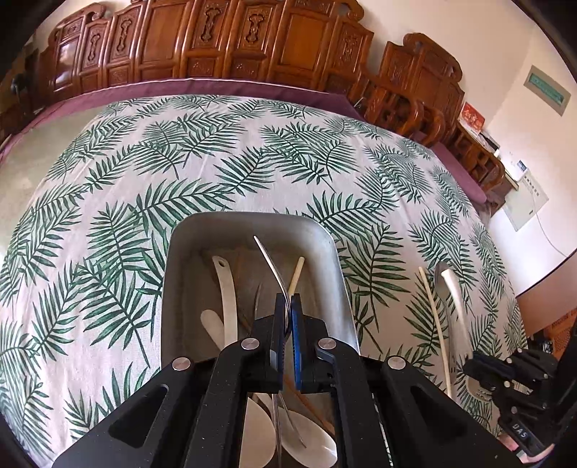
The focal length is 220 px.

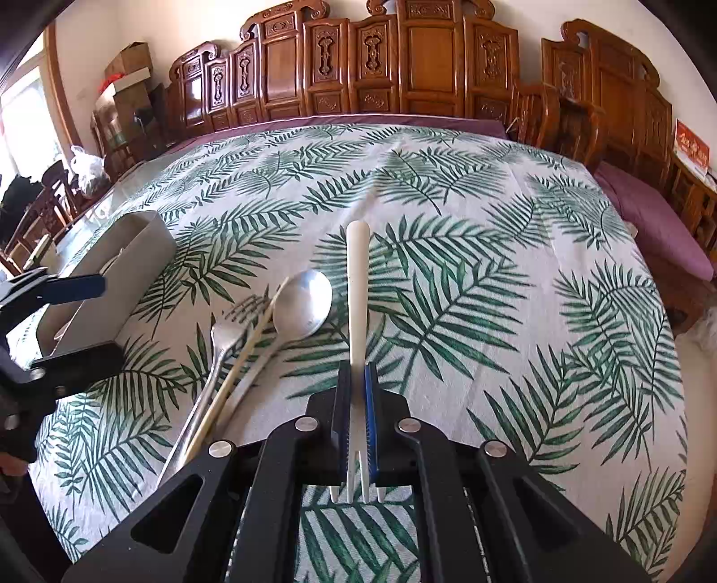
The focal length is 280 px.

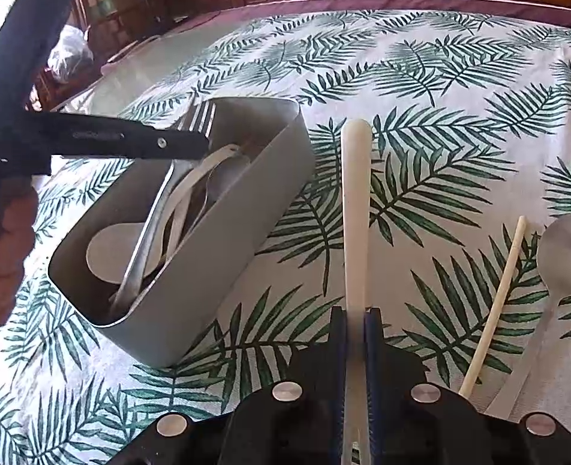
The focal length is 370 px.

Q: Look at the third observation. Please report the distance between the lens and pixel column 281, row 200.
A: The depth is 258 mm.
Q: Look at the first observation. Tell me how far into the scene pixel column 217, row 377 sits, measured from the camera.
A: Roughly 60 mm from the viewpoint.
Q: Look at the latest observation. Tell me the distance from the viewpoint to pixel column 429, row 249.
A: The depth is 208 mm.
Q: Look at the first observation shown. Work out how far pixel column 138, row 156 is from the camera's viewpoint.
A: That's 246 mm.
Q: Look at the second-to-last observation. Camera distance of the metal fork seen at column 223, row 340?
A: 164 mm, roughly.
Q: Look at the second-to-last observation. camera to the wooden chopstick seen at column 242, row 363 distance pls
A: Approximately 167 mm.
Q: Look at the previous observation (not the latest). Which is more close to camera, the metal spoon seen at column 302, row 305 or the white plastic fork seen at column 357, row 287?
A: Closer: the white plastic fork
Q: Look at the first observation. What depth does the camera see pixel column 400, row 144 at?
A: Roughly 498 mm.
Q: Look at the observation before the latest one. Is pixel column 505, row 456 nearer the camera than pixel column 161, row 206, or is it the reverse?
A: Pixel column 505, row 456 sits closer.
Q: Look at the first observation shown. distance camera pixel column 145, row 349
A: I'd estimate 135 mm.
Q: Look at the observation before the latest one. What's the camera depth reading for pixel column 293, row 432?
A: Around 74 mm.
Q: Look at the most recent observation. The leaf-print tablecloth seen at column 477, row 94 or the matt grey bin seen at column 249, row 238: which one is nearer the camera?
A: Should be the matt grey bin.
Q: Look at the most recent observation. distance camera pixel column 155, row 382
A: I'd estimate 205 mm.
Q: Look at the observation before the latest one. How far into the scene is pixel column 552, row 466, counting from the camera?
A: I'd estimate 106 mm.
